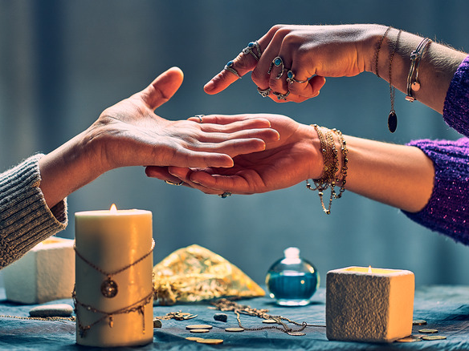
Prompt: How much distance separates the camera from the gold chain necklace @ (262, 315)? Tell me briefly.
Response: The depth of the gold chain necklace @ (262, 315) is 86.1 cm.

